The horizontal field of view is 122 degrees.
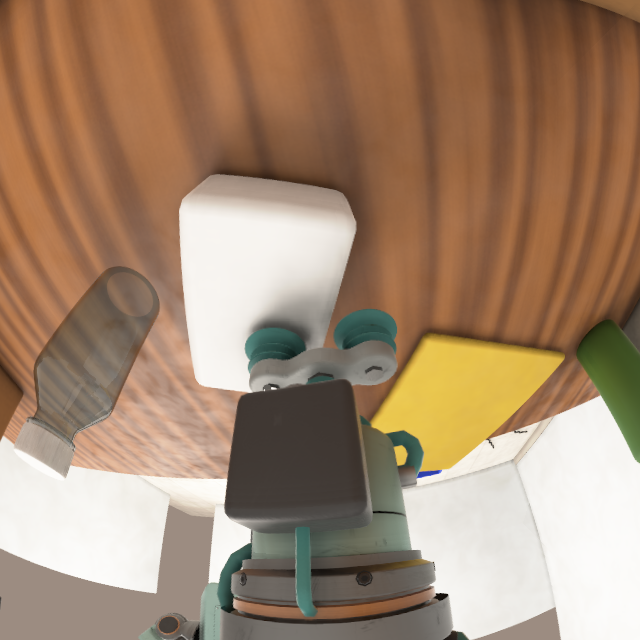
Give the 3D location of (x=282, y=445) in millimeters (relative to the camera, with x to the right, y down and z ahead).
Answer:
(-9, 29, 64)

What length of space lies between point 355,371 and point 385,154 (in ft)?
0.379

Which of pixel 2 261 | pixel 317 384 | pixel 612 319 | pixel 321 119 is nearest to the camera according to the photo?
pixel 317 384

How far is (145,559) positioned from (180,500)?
1.109 meters

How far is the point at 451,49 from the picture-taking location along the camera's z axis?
0.101 meters

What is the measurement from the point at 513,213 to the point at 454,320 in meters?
0.096

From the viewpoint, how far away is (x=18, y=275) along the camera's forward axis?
0.170 metres

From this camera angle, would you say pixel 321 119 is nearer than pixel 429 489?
Yes

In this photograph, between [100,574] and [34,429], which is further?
[100,574]

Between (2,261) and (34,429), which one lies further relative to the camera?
(2,261)

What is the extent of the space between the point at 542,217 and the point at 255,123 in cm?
19.8

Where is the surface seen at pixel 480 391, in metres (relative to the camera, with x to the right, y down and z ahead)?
(0.168, 0.075, 0.277)

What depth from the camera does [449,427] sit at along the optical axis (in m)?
0.322

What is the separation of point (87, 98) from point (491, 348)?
1.153ft

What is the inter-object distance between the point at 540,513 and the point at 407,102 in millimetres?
3775

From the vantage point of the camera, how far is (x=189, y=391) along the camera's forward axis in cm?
27.1

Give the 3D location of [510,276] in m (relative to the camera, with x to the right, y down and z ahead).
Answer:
(0.147, -0.033, 0.197)

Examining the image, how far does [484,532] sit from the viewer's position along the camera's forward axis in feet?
7.713

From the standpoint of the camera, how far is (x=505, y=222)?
16.9cm

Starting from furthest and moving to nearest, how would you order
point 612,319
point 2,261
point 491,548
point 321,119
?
point 491,548
point 612,319
point 2,261
point 321,119

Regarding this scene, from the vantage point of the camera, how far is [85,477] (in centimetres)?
198.5

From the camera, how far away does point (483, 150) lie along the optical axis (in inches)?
5.47

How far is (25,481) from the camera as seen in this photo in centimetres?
131.6
